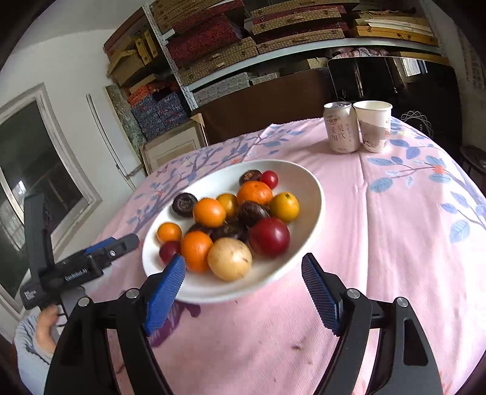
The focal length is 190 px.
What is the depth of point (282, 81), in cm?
88.1
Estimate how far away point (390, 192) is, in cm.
18.6
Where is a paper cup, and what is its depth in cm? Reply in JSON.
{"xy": [373, 114], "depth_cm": 21.7}
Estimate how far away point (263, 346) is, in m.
0.126
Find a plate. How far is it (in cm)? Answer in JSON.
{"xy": [198, 288], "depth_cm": 18.4}
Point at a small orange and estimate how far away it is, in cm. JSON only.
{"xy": [196, 243], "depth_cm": 18.6}
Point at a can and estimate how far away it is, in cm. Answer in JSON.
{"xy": [340, 114], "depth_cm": 26.0}
